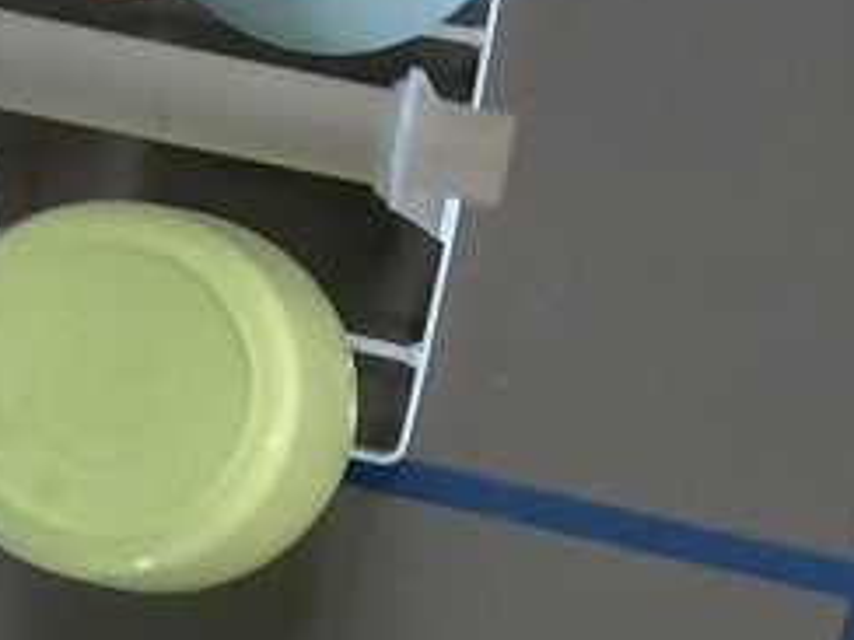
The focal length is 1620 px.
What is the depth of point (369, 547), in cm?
37.8
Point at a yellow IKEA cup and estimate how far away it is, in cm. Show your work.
Position in the image: (134, 361)
Edge pixels: (136, 204), (136, 589)
Apparent span = 589 - 204 = 385 px
True span ≈ 5.6 cm
Distance from the camera = focal length × true span / apparent span = 1620 × 5.6 / 385 = 23.6 cm
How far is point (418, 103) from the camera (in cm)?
23.8
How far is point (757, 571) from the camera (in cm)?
37.4
